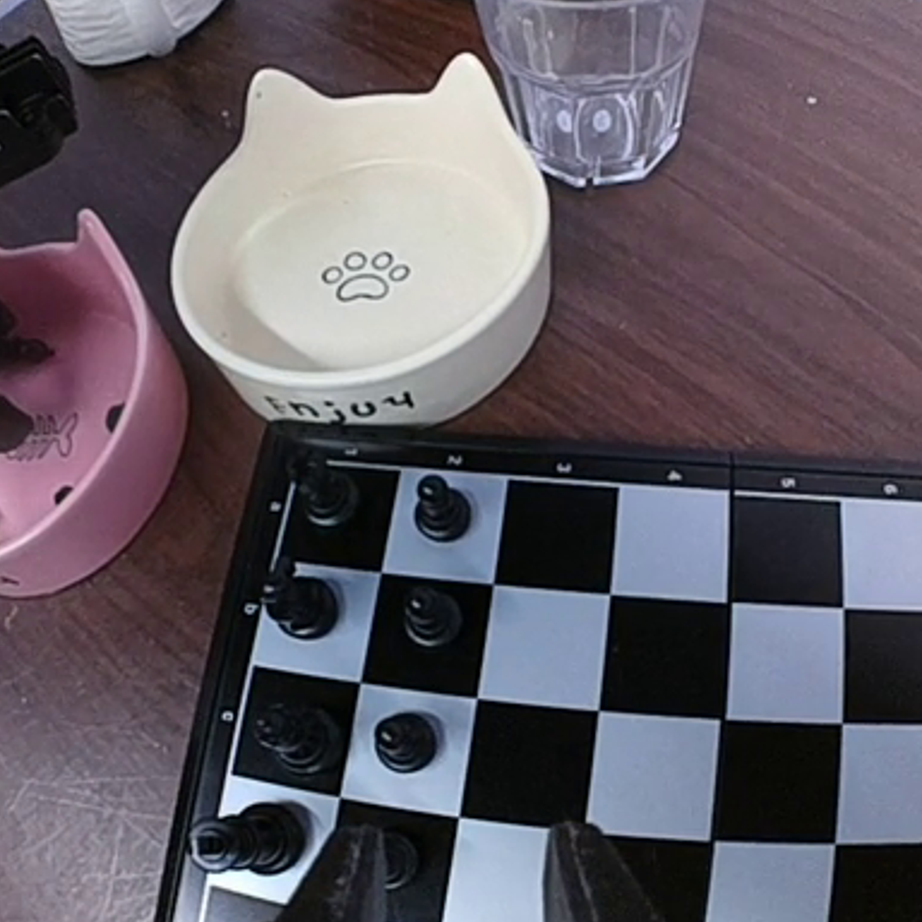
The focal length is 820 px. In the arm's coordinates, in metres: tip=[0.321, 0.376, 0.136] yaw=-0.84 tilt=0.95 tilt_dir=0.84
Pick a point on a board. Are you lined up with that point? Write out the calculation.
Board: pixel (704, 663)
Where the gripper would land if lowered straight down: (528, 860)
Gap right in the image ~ 0.048 m
Gap up in the image ~ 0.048 m
Image right, in the arm's axes = (cos(yaw), sin(yaw)) = (cos(-0.84), sin(-0.84)) = (0.667, -0.745)
Image up, in the arm's axes = (-sin(yaw), cos(yaw)) = (0.745, 0.667)
Move = gap right * image right + gap up * image up = 0.048 * (0.667, -0.745) + 0.048 * (0.745, 0.667) = (0.068, -0.004) m
Goal = tip + move = (0.321, 0.376) + (0.068, -0.004) = (0.389, 0.372) m
Distance to move = sqrt(0.068**2 + (-0.004)**2) = 0.068 m
Lined up (within 0.02 m)? 0.068 >= 0.02, so no
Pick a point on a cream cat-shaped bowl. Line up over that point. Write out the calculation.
Cream cat-shaped bowl: pixel (361, 260)
Where the gripper would land if lowered straight down: (528, 860)
Gap right in the image ~ -0.049 m
Gap up in the image ~ 0.197 m
Image right, in the arm's axes = (cos(yaw), sin(yaw)) = (cos(-0.84), sin(-0.84)) = (0.667, -0.745)
Image up, in the arm's axes = (-sin(yaw), cos(yaw)) = (0.745, 0.667)
Move = gap right * image right + gap up * image up = -0.049 * (0.667, -0.745) + 0.197 * (0.745, 0.667) = (0.114, 0.168) m
Goal = tip + move = (0.321, 0.376) + (0.114, 0.168) = (0.435, 0.544) m
Distance to move = sqrt(0.114**2 + 0.168**2) = 0.203 m
Lined up before moving (within 0.02 m)? 0.203 >= 0.02, so no
